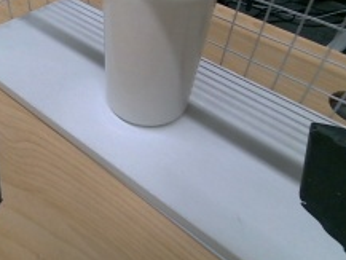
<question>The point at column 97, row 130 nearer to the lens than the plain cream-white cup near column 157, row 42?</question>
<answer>Nope</answer>
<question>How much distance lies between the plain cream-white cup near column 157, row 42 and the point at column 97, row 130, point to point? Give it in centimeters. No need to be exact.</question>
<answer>Estimated: 8 centimeters.</answer>
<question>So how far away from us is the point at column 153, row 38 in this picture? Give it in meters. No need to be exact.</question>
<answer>0.20 meters, roughly.</answer>
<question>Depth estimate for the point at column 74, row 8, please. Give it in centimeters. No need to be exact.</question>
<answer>Around 37 centimeters.</answer>
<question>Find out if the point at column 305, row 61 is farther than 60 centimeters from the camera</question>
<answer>Nope</answer>
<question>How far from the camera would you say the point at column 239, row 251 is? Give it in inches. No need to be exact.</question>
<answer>That's 8 inches.</answer>
